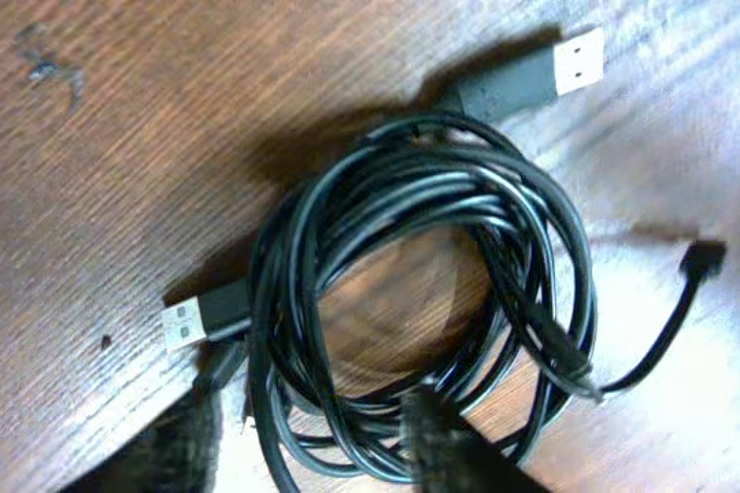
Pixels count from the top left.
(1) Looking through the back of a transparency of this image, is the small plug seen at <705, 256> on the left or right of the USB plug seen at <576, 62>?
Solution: left
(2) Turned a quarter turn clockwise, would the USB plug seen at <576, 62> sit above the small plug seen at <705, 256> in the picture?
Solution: yes
